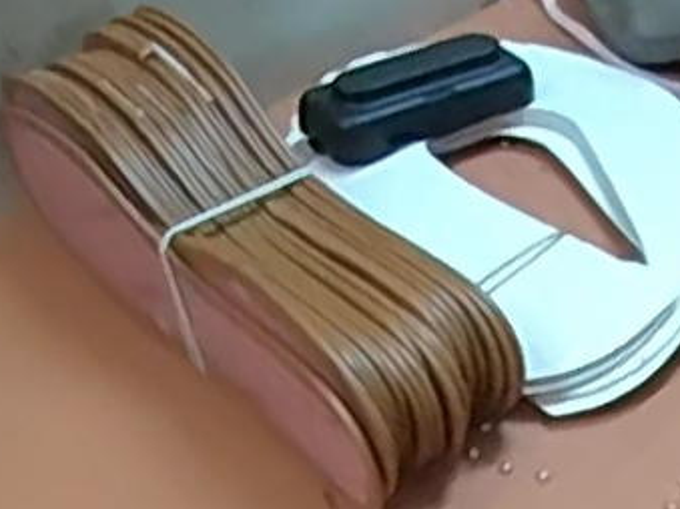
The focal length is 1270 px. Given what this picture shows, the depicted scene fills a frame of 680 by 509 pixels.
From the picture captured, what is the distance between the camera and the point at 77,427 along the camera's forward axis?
0.468 m

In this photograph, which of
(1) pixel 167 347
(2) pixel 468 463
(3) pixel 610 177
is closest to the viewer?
(2) pixel 468 463

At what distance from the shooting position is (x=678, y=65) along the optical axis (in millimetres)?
636

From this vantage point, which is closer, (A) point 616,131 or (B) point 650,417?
(B) point 650,417

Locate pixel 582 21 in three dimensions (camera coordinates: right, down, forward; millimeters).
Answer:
(130, -125, 687)

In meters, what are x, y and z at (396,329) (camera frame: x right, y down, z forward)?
(0.019, 0.025, 0.422)

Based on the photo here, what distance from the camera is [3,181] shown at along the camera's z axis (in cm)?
55.5

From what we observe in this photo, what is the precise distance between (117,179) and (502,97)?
19.9cm

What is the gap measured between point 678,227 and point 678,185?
0.031 m

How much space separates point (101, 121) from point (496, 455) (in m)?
0.195

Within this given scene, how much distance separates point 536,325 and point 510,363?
0.050 metres

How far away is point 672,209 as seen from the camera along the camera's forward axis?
1.725 feet

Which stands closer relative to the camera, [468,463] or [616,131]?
[468,463]

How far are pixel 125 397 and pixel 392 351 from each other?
0.120 meters

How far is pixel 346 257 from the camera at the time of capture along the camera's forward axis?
0.450 m

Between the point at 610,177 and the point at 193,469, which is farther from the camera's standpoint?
the point at 610,177

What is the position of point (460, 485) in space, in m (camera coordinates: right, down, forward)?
(0.042, 0.080, 0.438)

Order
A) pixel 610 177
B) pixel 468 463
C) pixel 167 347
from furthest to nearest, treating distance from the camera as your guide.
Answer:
1. pixel 610 177
2. pixel 167 347
3. pixel 468 463

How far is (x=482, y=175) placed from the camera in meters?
0.593

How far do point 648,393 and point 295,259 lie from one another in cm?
13.8

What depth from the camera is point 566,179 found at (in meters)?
0.569

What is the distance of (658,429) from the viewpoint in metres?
0.450

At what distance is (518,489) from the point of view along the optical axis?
1.423 ft
